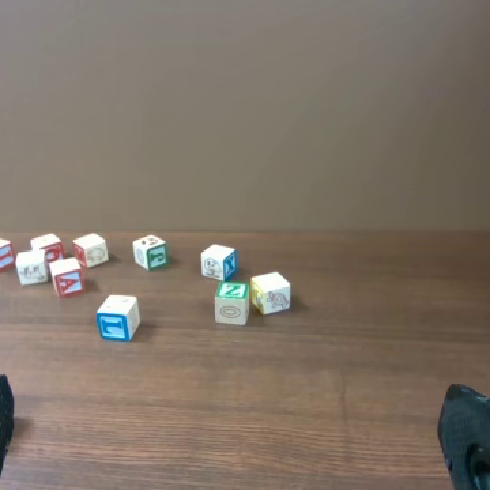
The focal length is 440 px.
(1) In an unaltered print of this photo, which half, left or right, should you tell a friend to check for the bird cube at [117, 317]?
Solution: left
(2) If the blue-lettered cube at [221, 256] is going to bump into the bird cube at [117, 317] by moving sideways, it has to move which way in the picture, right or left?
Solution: left
